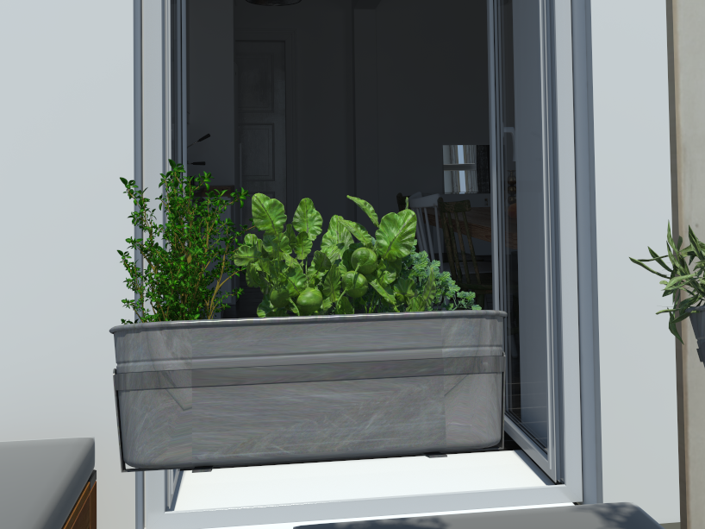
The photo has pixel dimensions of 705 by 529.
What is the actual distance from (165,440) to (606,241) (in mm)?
1504

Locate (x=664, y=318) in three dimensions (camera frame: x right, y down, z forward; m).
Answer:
(0.85, 0.14, 2.10)

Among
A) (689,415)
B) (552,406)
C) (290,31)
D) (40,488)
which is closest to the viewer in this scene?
(40,488)

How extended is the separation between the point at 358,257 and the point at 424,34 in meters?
7.39

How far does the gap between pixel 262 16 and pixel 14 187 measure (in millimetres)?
6256

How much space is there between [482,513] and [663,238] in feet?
3.51

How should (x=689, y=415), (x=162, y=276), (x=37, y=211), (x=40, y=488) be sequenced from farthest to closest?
(x=689, y=415) → (x=37, y=211) → (x=40, y=488) → (x=162, y=276)

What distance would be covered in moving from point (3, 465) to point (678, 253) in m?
1.33

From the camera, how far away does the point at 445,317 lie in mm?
912

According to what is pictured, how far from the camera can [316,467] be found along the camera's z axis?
2533mm

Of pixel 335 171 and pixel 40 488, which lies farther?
pixel 335 171

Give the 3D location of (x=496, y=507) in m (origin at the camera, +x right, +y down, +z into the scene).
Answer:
(0.40, 0.66, 2.23)

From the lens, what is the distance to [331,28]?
7.74 metres

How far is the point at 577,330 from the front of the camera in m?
2.20

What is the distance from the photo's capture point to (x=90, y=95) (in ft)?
6.05

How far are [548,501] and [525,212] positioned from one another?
10.3 meters

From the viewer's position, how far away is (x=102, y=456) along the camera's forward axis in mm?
1953

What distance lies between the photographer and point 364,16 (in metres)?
7.57

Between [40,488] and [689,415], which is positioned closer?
[40,488]

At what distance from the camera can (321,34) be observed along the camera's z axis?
7.73 meters

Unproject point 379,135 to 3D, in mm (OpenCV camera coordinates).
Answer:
(288, -1361, 7934)

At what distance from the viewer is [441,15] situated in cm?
787

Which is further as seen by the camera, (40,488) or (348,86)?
(348,86)
